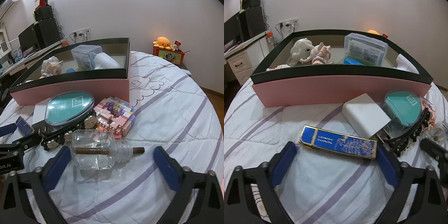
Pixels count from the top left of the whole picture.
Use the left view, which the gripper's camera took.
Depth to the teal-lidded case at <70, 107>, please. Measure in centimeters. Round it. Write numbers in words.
thirteen centimetres
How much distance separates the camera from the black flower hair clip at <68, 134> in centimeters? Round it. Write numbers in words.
eleven centimetres
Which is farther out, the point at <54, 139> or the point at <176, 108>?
the point at <176, 108>
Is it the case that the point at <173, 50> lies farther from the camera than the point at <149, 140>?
yes
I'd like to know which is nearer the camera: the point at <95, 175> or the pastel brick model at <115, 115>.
the point at <95, 175>
